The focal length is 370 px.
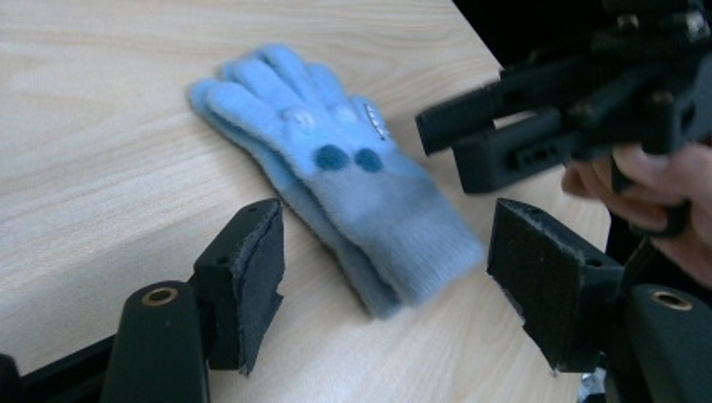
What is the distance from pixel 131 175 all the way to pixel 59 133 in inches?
0.92

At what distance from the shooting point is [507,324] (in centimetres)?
20.1

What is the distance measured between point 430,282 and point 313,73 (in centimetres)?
11.5

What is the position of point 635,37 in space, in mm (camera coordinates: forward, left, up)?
(160, -124, 73)

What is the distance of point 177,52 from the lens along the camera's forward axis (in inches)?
6.08

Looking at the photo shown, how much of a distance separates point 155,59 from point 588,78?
198mm

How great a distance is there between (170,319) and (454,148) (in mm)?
115

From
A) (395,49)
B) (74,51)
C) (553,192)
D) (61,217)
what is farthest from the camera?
(553,192)

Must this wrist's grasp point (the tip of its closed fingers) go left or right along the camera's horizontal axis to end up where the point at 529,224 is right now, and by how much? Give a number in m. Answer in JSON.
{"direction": "right", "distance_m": 0.030}

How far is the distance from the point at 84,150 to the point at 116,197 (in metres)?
0.018

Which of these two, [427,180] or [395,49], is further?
[395,49]

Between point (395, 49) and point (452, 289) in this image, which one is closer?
point (452, 289)

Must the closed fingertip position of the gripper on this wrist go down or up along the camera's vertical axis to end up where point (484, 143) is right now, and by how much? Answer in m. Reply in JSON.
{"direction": "up", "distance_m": 0.029}

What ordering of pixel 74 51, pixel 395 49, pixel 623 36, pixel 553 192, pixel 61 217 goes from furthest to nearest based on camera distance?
pixel 553 192
pixel 395 49
pixel 623 36
pixel 74 51
pixel 61 217

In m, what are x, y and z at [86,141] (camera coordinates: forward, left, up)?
(0.116, 0.087, 0.019)

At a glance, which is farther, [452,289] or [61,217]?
[452,289]

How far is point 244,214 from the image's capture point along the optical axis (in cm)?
8.9

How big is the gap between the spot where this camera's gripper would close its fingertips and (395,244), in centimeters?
3.2

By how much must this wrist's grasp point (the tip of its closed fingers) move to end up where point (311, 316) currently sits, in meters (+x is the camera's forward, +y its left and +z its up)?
(0.021, 0.026, -0.035)

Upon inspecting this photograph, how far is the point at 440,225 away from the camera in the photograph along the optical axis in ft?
0.518

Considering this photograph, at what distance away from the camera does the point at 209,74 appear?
15.9 cm

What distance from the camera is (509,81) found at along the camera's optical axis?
0.600 ft

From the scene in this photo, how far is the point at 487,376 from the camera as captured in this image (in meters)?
0.173

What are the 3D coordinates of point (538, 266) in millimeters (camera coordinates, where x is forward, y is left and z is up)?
(79, -40, -14)

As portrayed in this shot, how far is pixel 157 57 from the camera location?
14.7 centimetres

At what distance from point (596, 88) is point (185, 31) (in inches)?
7.76

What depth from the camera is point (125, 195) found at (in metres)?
0.116
